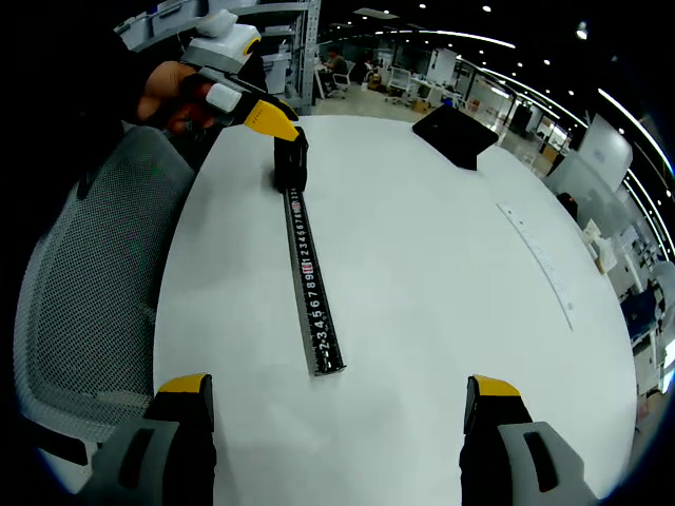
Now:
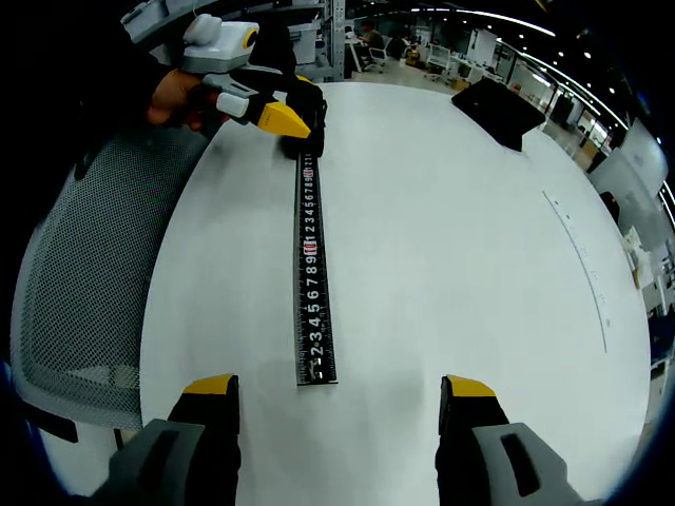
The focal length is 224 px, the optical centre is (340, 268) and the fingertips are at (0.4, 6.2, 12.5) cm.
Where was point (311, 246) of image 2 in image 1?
[308, 266]
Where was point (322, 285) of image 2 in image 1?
[321, 295]
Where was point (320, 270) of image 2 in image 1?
[318, 284]
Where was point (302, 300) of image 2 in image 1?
[307, 308]
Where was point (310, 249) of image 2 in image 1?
[307, 268]
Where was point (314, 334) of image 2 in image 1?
[320, 333]
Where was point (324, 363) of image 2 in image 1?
[331, 354]
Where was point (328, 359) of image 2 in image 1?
[335, 351]
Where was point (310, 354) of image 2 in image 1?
[319, 349]
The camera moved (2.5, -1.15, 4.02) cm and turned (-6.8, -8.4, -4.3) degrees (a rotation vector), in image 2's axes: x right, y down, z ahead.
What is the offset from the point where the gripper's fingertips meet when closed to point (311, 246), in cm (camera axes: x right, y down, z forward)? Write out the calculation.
Match in image 1: (308, 266)
Lens distortion: small
Corrected for the turn = (308, 266) rotated by (6.8, 8.4, 4.3) degrees = (342, 238)
Shift in x = 342 - 311 = 31 px
Pixels from centre = 342 - 340 = 2 px
Depth = (focal length × move right - pixels from centre × move ahead) / shift = (224 × 2.5 - 2 × 4.02) / 31 = (560 - 8.04) / 31 = 551.96 / 31 = 17.8 cm
Right of the camera = (x - centre x) × depth / focal length = (311 - 340) × 17.8 / 224 = -2.3 cm
Down from the camera = (y - centre y) × depth / focal length = (246 - 268) × 17.8 / 224 = -1.7 cm
Offset = (right, down, depth) - fingertips = (-2.3, -1.7, 17.8) - (0.4, 6.2, 12.5) = (-2.7, -7.9, 5.3) cm
Would closing now pinch that exact spot? no
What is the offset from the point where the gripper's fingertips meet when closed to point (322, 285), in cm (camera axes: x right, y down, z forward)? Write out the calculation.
Match in image 1: (321, 295)
Lens distortion: small
Corrected for the turn = (321, 295) rotated by (6.8, 8.4, 4.3) degrees = (353, 268)
Shift in x = 353 - 322 = 31 px
Pixels from centre = 353 - 340 = 13 px
Depth = (focal length × move right - pixels from centre × move ahead) / shift = (224 × 2.5 - 13 × 4.02) / 31 = (560 - 52.26) / 31 = 507.74 / 31 = 16.4 cm
Right of the camera = (x - centre x) × depth / focal length = (322 - 340) × 16.4 / 224 = -1.3 cm
Down from the camera = (y - centre y) × depth / focal length = (285 - 268) × 16.4 / 224 = 1.2 cm
Offset = (right, down, depth) - fingertips = (-1.3, 1.2, 16.4) - (0.4, 6.2, 12.5) = (-1.7, -5.0, 3.9) cm
Would closing now pinch that exact spot? no
